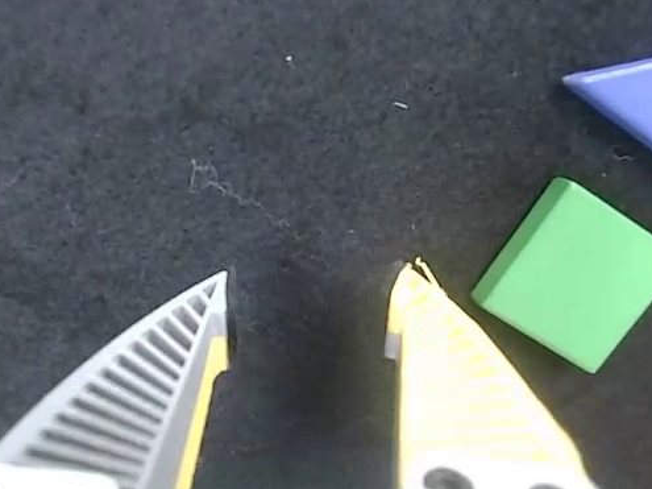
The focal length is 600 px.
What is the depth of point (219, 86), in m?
0.136
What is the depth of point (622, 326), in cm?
14.3
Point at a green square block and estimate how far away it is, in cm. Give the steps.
Pixel: (578, 270)
Edges: (533, 338), (621, 215)
Size in pixels = sqrt((621 - 533)**2 + (338 - 215)**2) = 151 px
Actual size ~ 3.5 cm
Depth = focal length * actual size / size in pixels = 600 * 3.5 / 151 = 13.9 cm
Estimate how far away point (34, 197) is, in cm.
14.2
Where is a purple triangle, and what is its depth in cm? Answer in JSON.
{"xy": [650, 96], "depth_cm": 13.4}
